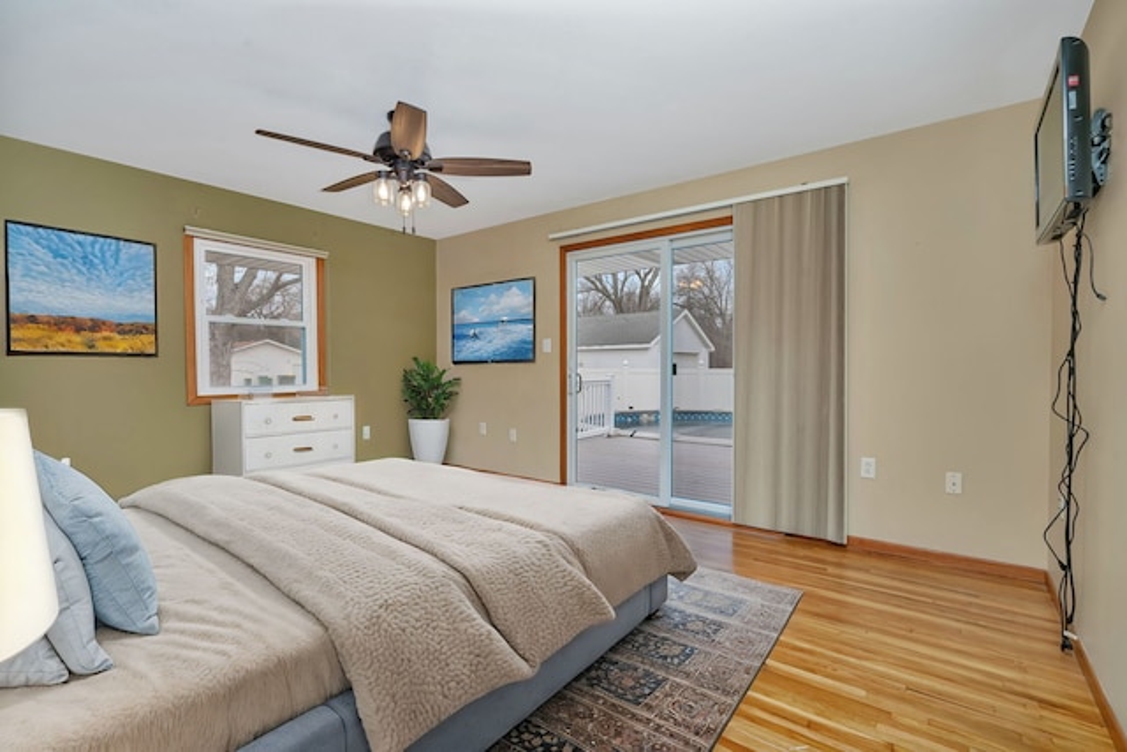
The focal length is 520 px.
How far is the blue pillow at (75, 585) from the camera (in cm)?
96.4
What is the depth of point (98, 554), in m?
1.083
